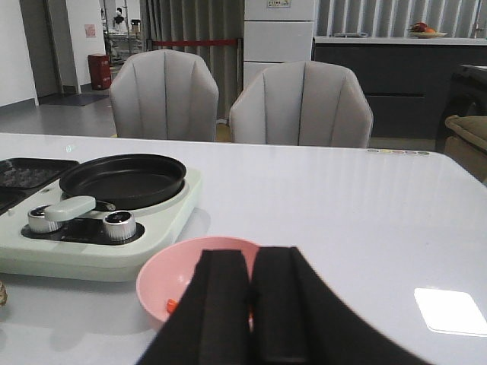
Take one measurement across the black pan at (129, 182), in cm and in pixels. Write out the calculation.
True size ≈ 15.7 cm
Edge pixels: (59, 184), (182, 180)
Size in pixels = √((182 - 59)² + (184 - 180)²) = 123 px
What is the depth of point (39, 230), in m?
0.401
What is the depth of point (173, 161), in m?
0.568
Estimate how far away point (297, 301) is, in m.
0.090
